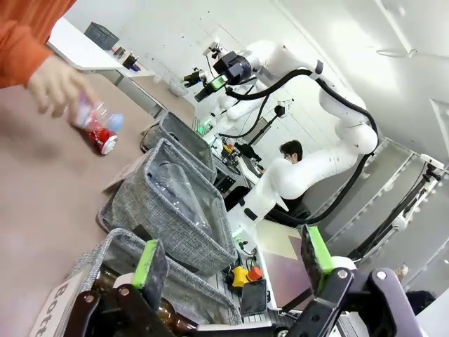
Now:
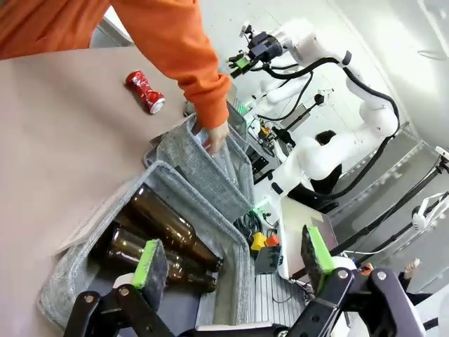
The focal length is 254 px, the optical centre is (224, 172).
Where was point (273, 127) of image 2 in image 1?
[236, 143]
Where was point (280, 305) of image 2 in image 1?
out of view
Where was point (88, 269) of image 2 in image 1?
out of view
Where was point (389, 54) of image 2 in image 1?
[346, 56]
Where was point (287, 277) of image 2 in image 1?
[276, 309]
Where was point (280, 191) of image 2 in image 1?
[255, 217]
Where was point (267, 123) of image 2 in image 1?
[229, 140]
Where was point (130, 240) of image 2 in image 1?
out of view
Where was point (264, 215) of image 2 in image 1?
[241, 244]
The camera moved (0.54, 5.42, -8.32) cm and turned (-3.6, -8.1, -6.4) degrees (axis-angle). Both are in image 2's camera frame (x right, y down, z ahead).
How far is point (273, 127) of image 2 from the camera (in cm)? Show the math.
Same point in image 1: (236, 143)
Lens distortion: small
With the camera's turn undone = (236, 143) rotated by (3.6, 8.1, 6.4) degrees = (277, 130)
Shift in x = 277 - 273 = 4 px, too small to triangulate
Depth by eye ≈ 277.0 cm
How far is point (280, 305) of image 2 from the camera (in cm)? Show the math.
Same point in image 1: out of view, so can't triangulate
Depth by eye ≈ 75.4 cm
